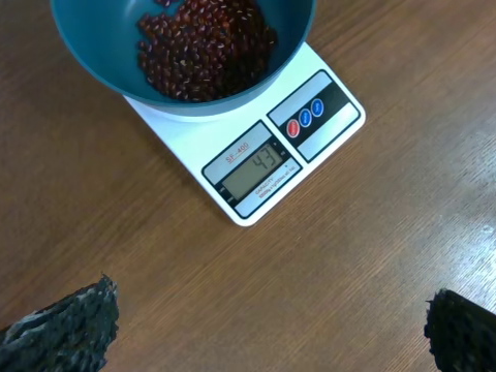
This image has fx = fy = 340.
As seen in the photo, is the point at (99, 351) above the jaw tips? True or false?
false
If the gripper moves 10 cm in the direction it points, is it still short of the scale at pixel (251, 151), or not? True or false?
true
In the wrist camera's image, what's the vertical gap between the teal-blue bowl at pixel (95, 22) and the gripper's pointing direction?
up 7.3 cm
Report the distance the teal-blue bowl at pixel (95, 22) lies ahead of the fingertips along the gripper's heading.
19.7 cm
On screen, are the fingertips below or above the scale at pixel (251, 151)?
below
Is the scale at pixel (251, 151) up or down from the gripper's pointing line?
down
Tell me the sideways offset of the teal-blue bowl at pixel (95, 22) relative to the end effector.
left 13.2 cm
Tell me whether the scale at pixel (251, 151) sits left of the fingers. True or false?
true
